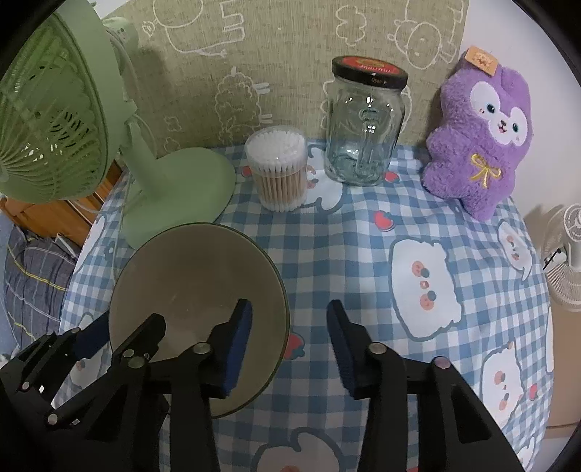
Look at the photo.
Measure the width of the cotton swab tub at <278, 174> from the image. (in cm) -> I'd put it at 5.1 centimetres.
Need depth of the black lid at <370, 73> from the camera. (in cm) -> Roughly 12.9 centimetres.
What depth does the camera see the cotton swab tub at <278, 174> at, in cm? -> Close to 18.8 centimetres.
